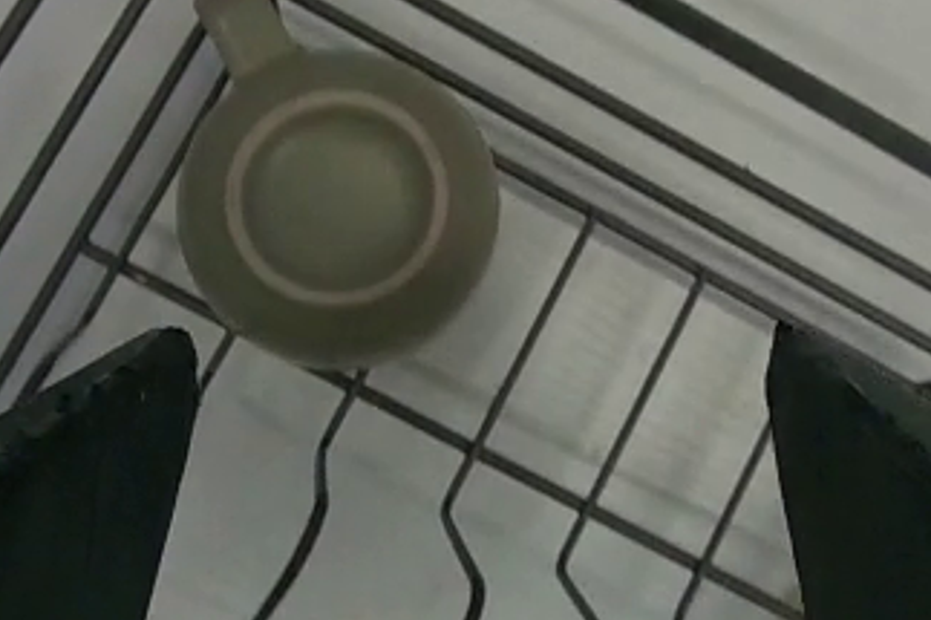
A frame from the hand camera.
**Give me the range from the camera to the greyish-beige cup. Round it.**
8 in

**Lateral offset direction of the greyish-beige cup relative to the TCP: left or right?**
Left

